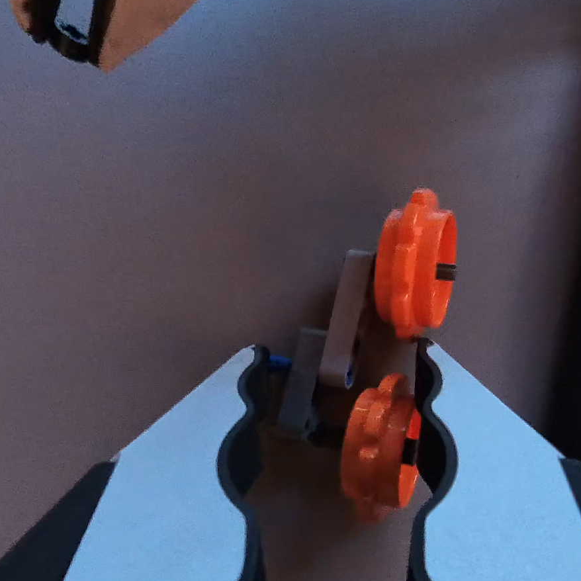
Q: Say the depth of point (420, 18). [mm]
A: 181
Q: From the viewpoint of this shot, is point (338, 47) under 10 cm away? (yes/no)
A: no
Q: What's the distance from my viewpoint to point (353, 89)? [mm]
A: 175
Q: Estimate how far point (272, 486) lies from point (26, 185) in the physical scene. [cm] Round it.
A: 11
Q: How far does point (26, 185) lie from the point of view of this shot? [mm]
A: 161
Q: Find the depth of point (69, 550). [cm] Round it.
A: 7
